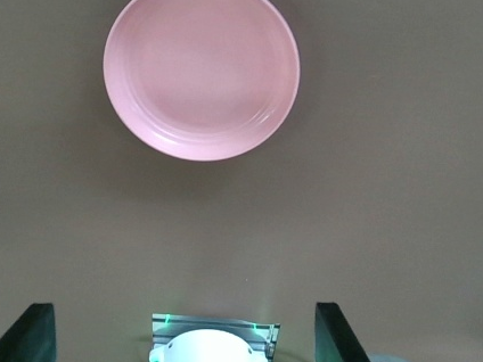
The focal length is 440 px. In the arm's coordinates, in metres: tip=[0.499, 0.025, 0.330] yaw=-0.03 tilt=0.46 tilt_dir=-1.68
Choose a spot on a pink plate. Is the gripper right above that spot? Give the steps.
Pink plate: at (202, 58)
Where the gripper would land: (215, 36)
Error right in the image ≈ -0.014 m
Error up in the image ≈ -0.023 m
Image right, in the arm's axes = (cos(yaw), sin(yaw)) = (cos(-0.03), sin(-0.03)) = (1.000, -0.030)
Image up, in the arm's axes = (-sin(yaw), cos(yaw)) = (0.030, 1.000)
Move = error right × image right + error up × image up = -0.014 × (1.000, -0.030) + (-0.023) × (0.030, 1.000) = (-0.015, -0.023) m
New position = tip + move = (0.499, 0.025) + (-0.015, -0.023) = (0.484, 0.002) m
Length of the move = √((-0.015)² + (-0.023)²) = 0.027 m
Lined up (within 0.02 m)? 0.027 ≥ 0.02, so no
